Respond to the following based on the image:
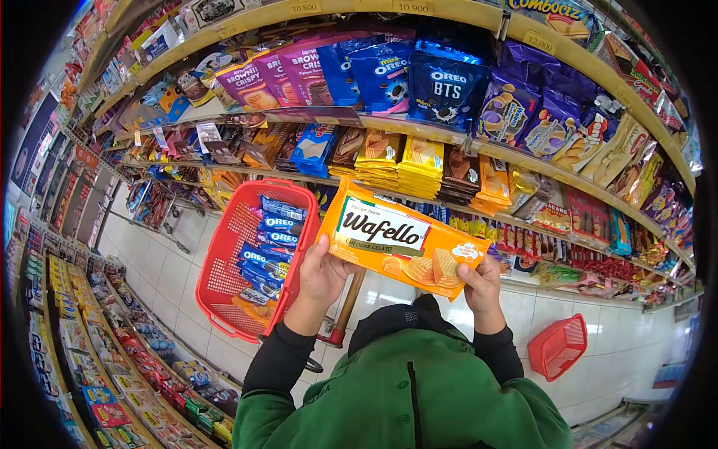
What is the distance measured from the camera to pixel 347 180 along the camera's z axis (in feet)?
0.812

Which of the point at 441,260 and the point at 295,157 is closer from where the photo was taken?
the point at 441,260

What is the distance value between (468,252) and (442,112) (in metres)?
0.241

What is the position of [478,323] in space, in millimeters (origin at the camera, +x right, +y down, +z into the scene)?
(177, 141, 285)

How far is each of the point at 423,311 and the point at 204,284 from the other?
55.0cm

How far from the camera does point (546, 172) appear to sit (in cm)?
34.7

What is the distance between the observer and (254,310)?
56.2 centimetres

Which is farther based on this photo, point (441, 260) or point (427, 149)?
point (427, 149)

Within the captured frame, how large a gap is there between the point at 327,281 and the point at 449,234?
164mm

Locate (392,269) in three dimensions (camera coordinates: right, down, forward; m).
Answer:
(0.041, 0.051, 0.273)

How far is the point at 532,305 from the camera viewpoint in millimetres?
976

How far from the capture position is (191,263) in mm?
1250

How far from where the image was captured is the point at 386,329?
386 millimetres

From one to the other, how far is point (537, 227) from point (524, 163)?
10.74 inches

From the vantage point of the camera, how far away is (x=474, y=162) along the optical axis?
0.484m

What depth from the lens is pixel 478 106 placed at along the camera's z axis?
328 mm

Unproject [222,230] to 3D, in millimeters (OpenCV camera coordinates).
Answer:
(-379, 8, 560)

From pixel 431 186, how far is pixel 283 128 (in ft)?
1.685

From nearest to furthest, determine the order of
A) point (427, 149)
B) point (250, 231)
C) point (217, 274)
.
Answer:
point (427, 149)
point (217, 274)
point (250, 231)

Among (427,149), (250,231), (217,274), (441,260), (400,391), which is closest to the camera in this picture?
(400,391)

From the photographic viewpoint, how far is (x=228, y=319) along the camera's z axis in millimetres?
475

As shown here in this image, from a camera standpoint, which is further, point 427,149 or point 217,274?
point 217,274

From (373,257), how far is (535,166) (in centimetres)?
38.2
